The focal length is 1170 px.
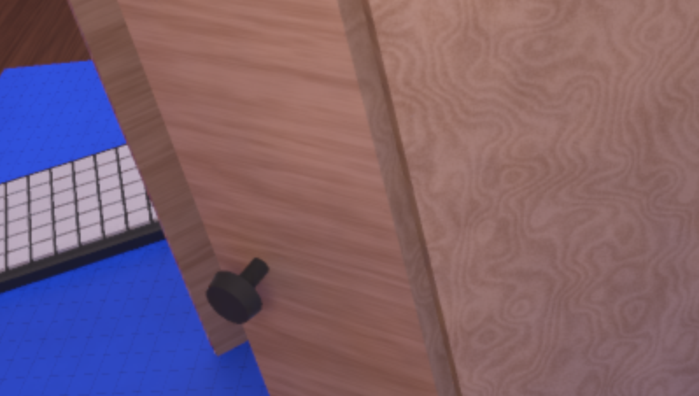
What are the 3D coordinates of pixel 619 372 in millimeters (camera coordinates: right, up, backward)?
(138, -89, -599)

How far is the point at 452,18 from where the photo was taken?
17.55 inches

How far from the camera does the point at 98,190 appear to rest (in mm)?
978

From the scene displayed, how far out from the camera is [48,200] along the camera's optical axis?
0.98 meters

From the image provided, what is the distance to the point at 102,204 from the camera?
95.7cm

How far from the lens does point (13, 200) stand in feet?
3.24

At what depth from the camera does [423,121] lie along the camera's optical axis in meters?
0.47

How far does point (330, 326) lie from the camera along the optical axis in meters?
0.58

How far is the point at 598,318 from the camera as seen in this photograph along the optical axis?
0.57 m

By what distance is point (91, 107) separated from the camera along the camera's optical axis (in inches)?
43.43
